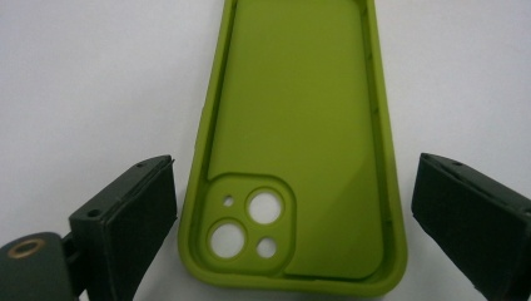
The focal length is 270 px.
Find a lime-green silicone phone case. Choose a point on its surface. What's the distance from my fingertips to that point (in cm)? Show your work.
Where the fingertips would meet: pixel (289, 168), depth ≈ 11.4 cm
Lime-green silicone phone case: pixel (293, 144), depth ≈ 11.6 cm
Forward = object depth - fingertip depth = 11.6 - 11.4 = 0.2 cm
Right of the fingertips ≈ 0.2 cm
Down from the fingertips ≈ -1.0 cm
Total distance = √(forward² + right² + down²) = √(0.2² + 0.2² + (-1.0)²) = 1.0 cm
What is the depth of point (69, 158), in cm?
11.4
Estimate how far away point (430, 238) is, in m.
0.103
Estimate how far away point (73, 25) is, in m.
0.145
